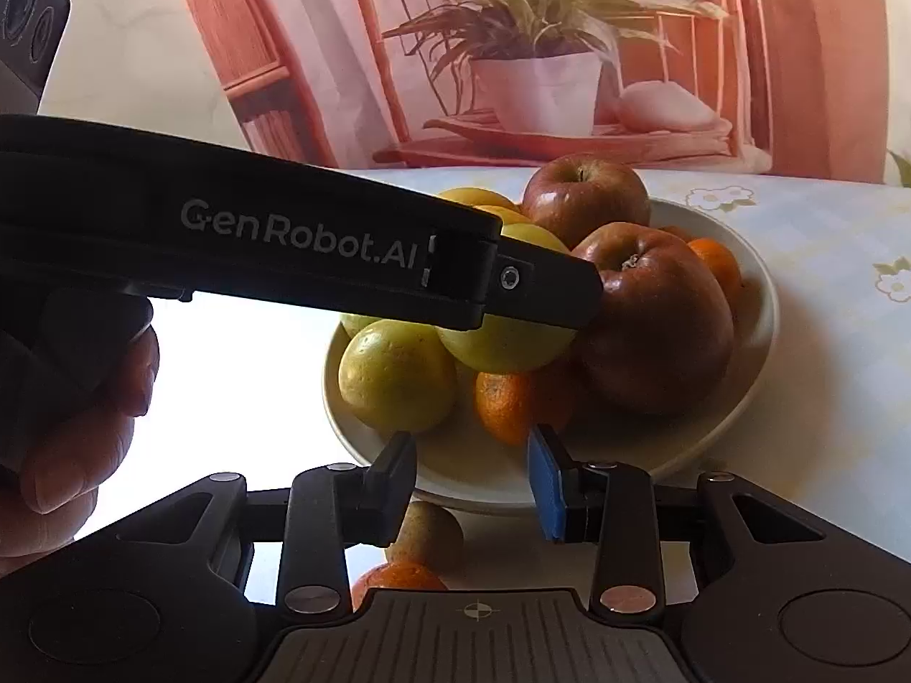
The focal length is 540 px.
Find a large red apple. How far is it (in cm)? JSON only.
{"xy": [657, 347], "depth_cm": 16.5}
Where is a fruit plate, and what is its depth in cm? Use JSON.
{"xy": [466, 471], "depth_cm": 19.7}
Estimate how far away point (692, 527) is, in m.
0.083
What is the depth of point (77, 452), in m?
0.098
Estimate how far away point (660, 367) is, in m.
0.167
